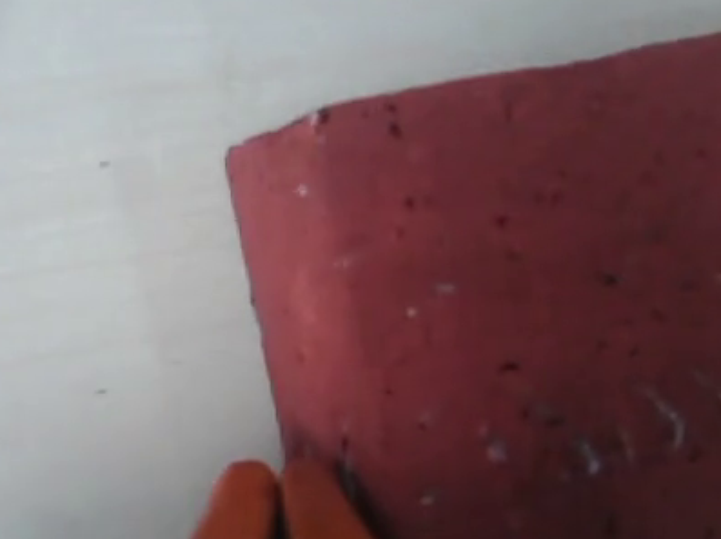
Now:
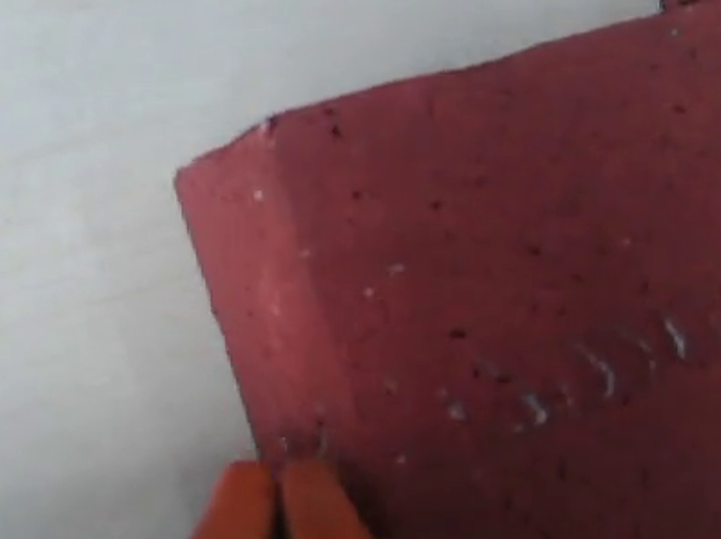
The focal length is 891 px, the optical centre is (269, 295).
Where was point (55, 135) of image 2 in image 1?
[259, 42]
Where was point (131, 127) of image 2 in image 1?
[334, 41]
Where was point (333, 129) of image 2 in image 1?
moved
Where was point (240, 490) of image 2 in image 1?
on the gripper
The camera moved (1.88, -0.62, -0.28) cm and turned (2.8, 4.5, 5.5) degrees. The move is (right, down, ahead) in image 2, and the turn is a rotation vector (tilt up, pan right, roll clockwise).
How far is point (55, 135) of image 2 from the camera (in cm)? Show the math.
In image 1: (259, 42)
Lens distortion: small
With the camera's turn undone = (259, 42) rotated by (-2.8, -4.5, -5.5) degrees = (167, 93)
Disparity in x = 167 - 55 = 112 px
Pixels from centre = 167 - 269 = -102 px
Depth = (focal length · move right - pixels from centre · move ahead) / disparity = (891 · 1.88 - (-102) · (-0.28)) / 112 = (1675.08 - 28.56) / 112 = 1646.52 / 112 = 14.7 cm
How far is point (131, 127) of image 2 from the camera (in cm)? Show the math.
In image 1: (334, 41)
Lens distortion: small
With the camera's turn undone = (334, 41) rotated by (-2.8, -4.5, -5.5) degrees = (241, 86)
Disparity in x = 241 - 131 = 110 px
Pixels from centre = 241 - 269 = -28 px
Depth = (focal length · move right - pixels from centre · move ahead) / disparity = (891 · 1.88 - (-28) · (-0.28)) / 110 = (1675.08 - 7.84) / 110 = 1667.24 / 110 = 15.2 cm
